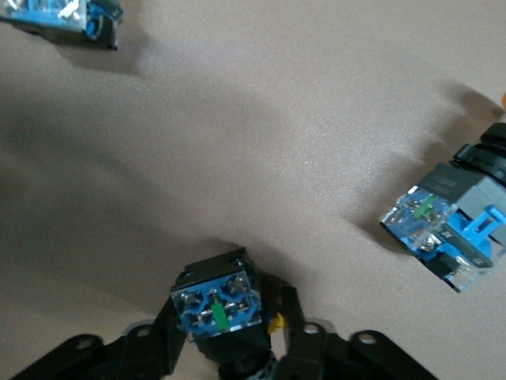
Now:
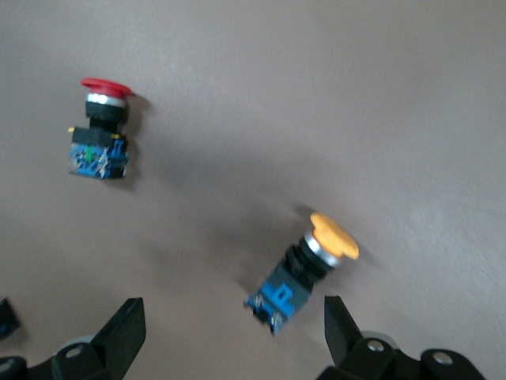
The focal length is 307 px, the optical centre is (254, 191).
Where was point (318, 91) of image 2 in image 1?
out of view
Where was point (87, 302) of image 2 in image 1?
[65, 287]
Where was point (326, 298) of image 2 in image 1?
on the gripper
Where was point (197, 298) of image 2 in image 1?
[277, 255]
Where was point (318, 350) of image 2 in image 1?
[467, 303]
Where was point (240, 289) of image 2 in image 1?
[351, 231]
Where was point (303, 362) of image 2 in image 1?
[445, 324]
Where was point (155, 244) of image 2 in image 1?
[192, 171]
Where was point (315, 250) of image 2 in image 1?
out of view
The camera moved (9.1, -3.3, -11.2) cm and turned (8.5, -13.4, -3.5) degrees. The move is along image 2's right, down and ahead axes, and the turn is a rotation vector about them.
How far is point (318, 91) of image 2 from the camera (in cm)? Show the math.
Same point in image 1: out of view, so can't triangulate
Depth ≈ 23.0 cm
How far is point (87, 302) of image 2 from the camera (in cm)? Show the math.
Same point in image 1: (65, 287)
Lens distortion: small
With the camera's turn undone = (65, 287) rotated by (-8.5, 13.4, 3.5) degrees = (140, 317)
Shift in x = 140 − 87 = 53 px
Pixels from centre = 140 − 254 = -114 px
Depth = (focal length × move right − pixels from centre × move ahead) ÷ shift = (307 × 9.1 − (-114) × (-11.2)) ÷ 53 = (2793.7 − 1276.8) ÷ 53 = 1516.9 ÷ 53 = 28.6 cm
